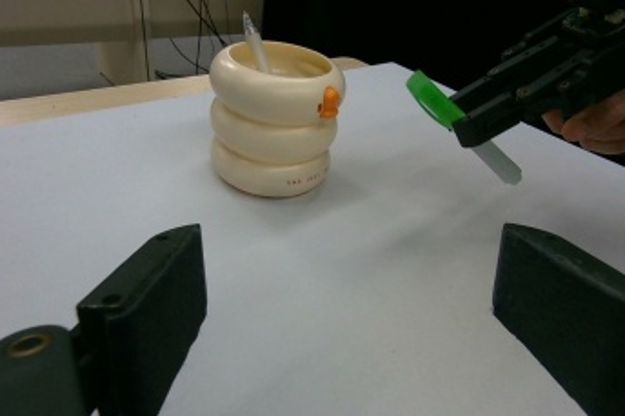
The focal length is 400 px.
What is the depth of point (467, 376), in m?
0.23
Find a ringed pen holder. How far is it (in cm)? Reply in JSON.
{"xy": [275, 104], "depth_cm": 26.6}
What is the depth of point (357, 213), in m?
0.33
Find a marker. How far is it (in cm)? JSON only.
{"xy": [251, 31], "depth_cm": 30.5}
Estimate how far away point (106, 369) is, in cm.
6.5
